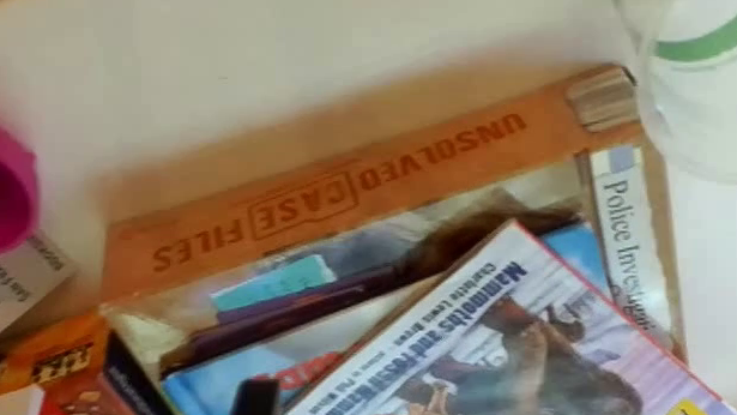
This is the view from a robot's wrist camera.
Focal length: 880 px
Estimate the true distance between pixel (633, 224) and pixel (441, 323). [cm] Answer in a sentence.
Answer: Taking depth into account, pixel (633, 224) and pixel (441, 323) are 9.2 centimeters apart.
How far off is pixel (441, 323) from whoever took this picture? [cm] Answer in a sentence.
Answer: The distance from the camera to pixel (441, 323) is 38.5 centimeters.
What is the true 3D distance from pixel (121, 352) to pixel (186, 73)? [cm] Answer in a sentence.
Answer: The Euclidean distance from pixel (121, 352) to pixel (186, 73) measures 13.9 centimeters.
Quick one: depth of pixel (520, 174)? [cm] Answer in a sentence.
Answer: As far as I can tell, pixel (520, 174) is 35.9 centimeters from the camera.
